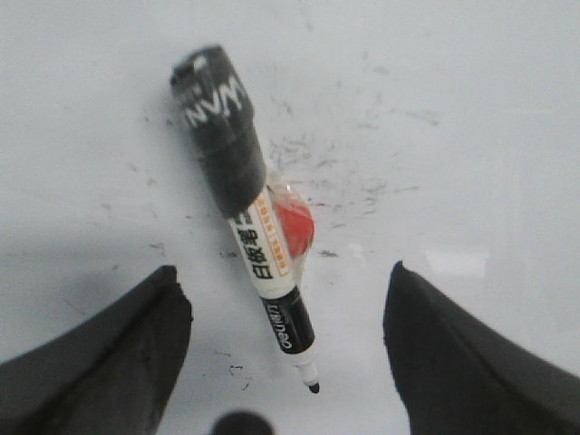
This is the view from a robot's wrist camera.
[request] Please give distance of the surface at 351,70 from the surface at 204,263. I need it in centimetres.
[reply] 9.5 cm
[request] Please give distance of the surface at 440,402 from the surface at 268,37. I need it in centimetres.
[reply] 10.8 cm
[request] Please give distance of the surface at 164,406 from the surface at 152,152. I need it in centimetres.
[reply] 8.3 cm
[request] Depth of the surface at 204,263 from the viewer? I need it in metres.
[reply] 0.181 m
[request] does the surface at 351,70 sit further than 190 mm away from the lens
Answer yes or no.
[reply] No
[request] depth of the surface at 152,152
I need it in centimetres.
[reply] 15.5 cm
